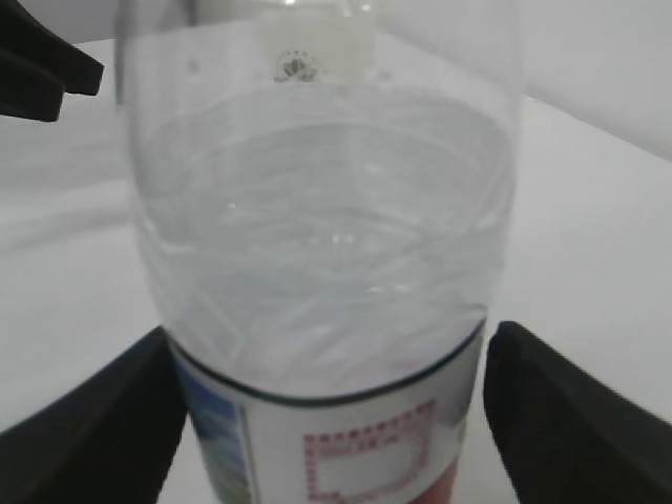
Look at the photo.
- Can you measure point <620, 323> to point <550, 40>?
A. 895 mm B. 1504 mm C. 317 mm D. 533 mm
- C
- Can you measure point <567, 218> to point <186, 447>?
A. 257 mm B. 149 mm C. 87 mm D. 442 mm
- A
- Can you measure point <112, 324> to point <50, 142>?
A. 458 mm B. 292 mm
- B
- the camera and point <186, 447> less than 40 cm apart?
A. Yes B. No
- A
